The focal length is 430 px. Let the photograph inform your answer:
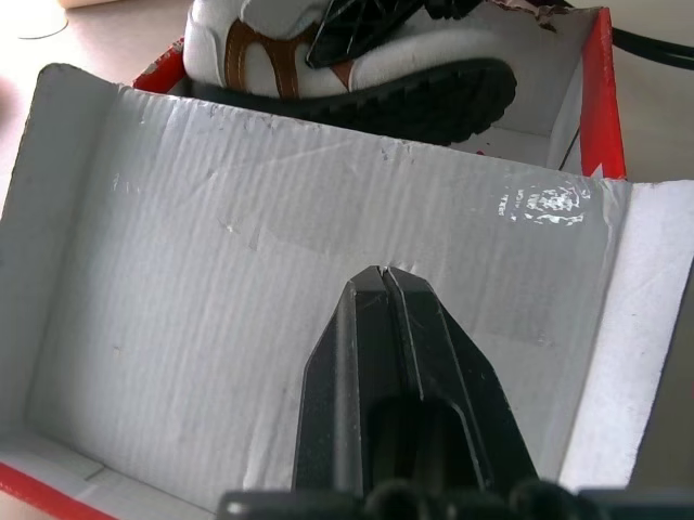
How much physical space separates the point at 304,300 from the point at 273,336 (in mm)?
13

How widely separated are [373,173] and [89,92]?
9.7 centimetres

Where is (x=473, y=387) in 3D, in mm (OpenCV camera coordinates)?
(18, 18, 62)

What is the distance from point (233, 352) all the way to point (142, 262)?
0.139ft

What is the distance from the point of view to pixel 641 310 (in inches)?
4.04

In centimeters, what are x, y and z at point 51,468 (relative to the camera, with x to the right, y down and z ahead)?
(-8.7, 6.1, 12.3)

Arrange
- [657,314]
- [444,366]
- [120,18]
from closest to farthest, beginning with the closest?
[444,366], [657,314], [120,18]

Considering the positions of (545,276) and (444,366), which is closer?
(444,366)

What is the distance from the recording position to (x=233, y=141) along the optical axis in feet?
0.433

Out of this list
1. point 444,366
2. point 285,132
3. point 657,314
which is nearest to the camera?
point 444,366

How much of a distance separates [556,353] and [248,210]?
0.095m

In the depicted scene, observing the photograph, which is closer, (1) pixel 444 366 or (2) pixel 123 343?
(1) pixel 444 366

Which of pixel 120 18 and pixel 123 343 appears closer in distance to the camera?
pixel 123 343

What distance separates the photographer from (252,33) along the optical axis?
0.165 meters

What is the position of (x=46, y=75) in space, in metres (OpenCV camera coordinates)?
(-0.091, -0.057, 0.127)

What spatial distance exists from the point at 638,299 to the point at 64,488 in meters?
0.161

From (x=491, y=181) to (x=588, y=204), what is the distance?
0.087ft

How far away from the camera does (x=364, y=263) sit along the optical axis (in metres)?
0.119

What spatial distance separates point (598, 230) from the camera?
11.4 centimetres

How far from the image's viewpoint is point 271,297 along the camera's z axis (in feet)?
0.406

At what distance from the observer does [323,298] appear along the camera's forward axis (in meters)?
0.119

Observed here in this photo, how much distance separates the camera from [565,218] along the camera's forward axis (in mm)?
117

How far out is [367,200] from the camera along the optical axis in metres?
0.124
